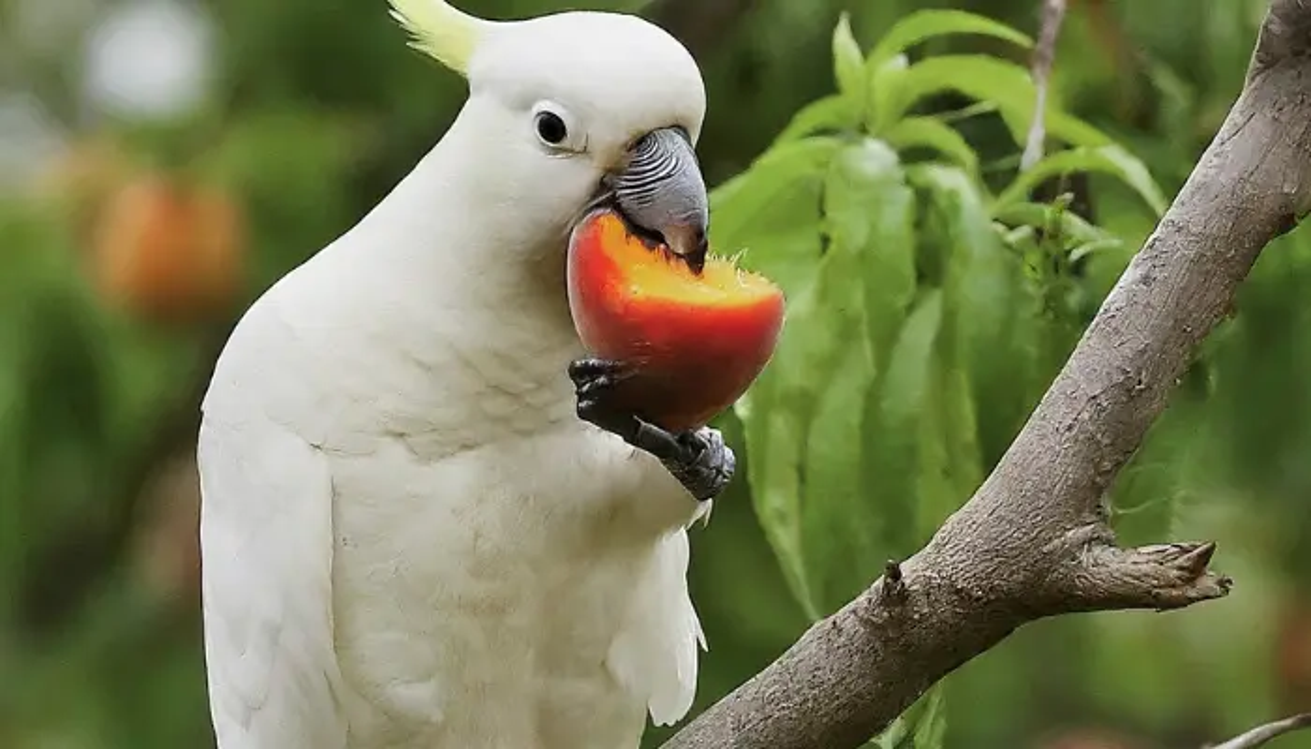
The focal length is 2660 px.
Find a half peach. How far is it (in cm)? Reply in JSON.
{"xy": [669, 323], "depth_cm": 67.3}
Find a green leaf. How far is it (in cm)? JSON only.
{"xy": [787, 382], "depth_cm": 80.8}
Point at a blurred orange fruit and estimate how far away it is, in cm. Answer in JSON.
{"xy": [169, 249], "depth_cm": 112.3}
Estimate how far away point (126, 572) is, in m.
1.236
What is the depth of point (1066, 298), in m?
0.828
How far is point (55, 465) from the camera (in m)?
1.147
